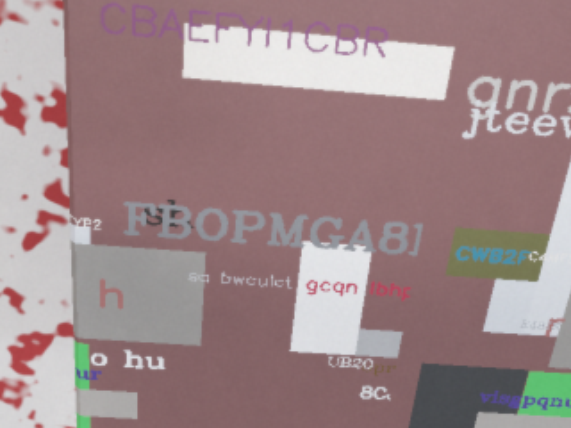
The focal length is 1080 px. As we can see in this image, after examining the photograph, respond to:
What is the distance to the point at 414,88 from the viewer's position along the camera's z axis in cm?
14.8

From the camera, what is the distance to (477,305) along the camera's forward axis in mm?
170

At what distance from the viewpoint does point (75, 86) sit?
0.149 m

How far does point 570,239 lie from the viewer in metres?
0.162

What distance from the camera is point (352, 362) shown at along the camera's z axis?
176 mm

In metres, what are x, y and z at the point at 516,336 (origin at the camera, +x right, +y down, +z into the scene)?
(0.037, 0.020, 0.173)

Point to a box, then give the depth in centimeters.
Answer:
(514,189), 15.7 centimeters

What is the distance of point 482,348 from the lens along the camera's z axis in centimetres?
17.5

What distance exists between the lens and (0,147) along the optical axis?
22.0 centimetres

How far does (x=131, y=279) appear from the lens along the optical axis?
0.167 metres
